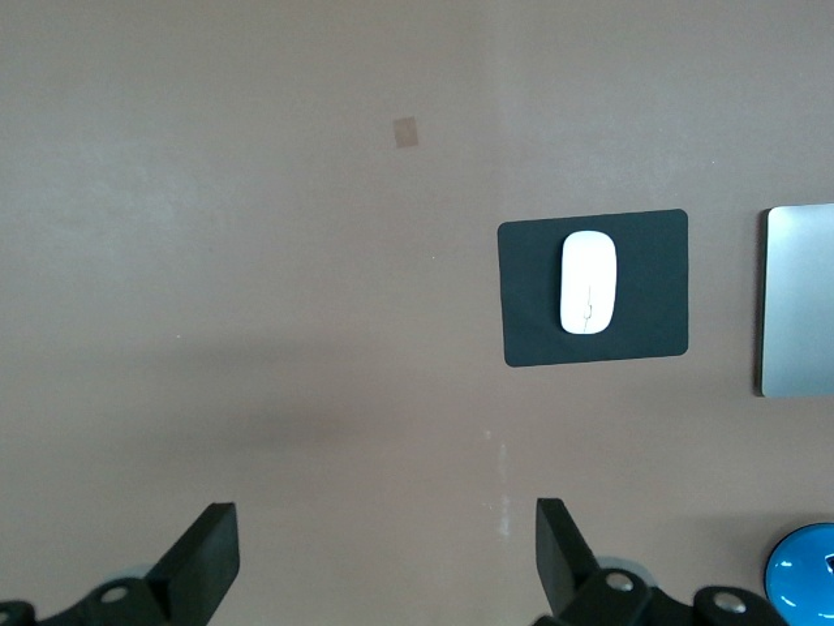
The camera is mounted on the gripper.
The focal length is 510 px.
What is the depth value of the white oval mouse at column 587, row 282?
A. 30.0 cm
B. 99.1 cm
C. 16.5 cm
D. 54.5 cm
D
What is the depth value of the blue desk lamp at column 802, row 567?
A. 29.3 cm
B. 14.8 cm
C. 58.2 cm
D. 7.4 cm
C
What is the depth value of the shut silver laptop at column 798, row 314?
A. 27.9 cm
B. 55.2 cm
B
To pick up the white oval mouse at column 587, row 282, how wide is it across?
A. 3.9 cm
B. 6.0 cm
B
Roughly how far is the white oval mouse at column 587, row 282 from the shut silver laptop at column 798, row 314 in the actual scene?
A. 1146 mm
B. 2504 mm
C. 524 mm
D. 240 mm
D
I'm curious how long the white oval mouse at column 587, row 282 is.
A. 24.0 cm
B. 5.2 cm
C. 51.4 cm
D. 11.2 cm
D
